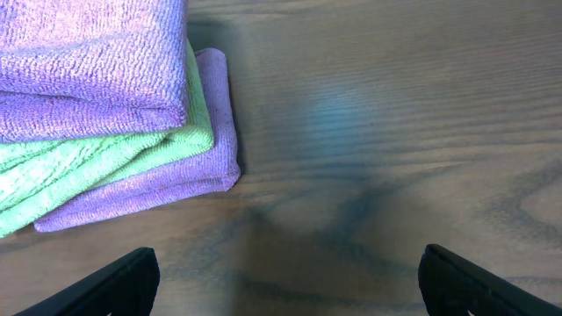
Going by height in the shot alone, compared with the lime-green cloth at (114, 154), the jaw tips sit lower.
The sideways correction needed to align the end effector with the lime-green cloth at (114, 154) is 9.5 cm left.
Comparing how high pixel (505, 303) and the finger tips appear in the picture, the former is lower.
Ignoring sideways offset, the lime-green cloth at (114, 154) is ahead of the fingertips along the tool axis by 7.4 cm.
